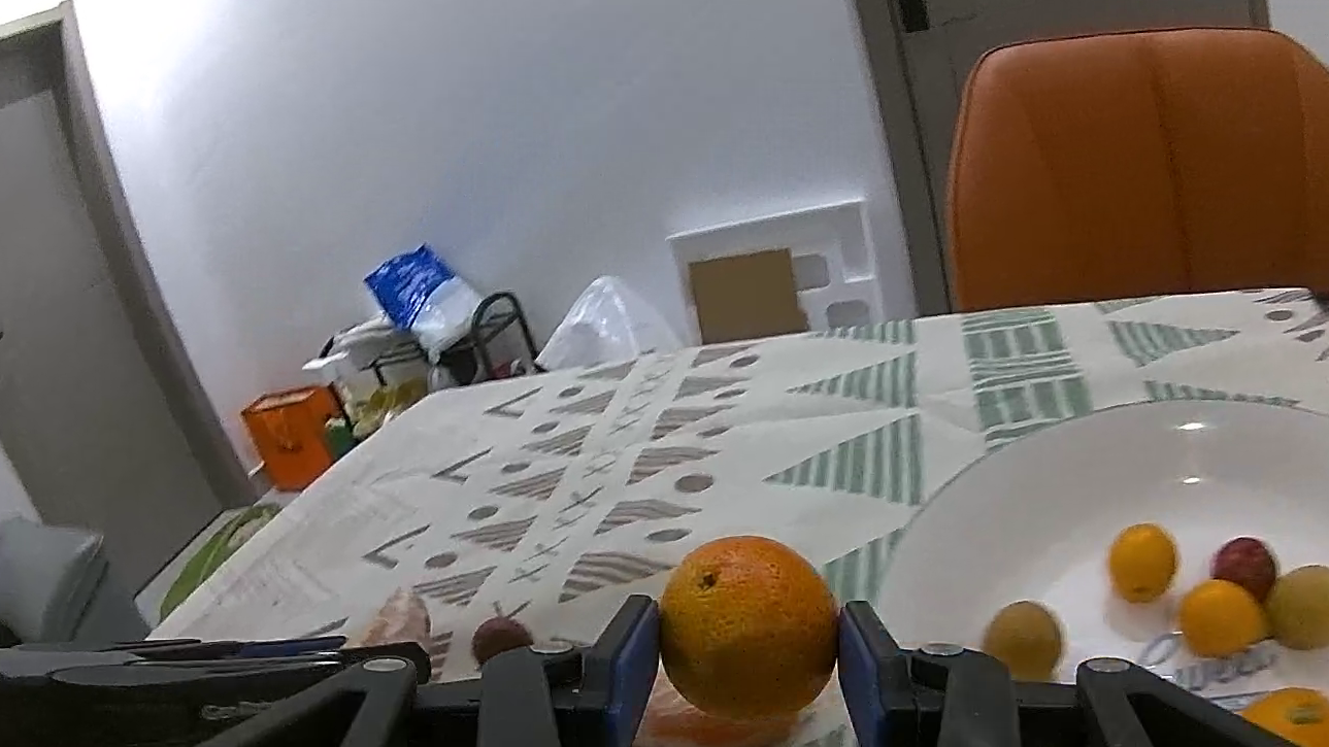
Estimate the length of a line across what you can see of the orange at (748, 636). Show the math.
Physical span ~ 3.4 cm
Edges: (748, 536), (748, 720)
Apparent span = 720 - 536 = 184 px
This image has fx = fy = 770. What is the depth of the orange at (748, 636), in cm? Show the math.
Distance = focal length * physical span / apparent span = 770 * 3.4 / 184 = 14.2 cm
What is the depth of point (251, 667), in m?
0.167
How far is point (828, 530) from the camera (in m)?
0.315
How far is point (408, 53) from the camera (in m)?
1.661
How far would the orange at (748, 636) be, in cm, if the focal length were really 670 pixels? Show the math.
Distance = focal length * physical span / apparent span = 670 * 3.4 / 184 = 12.4 cm
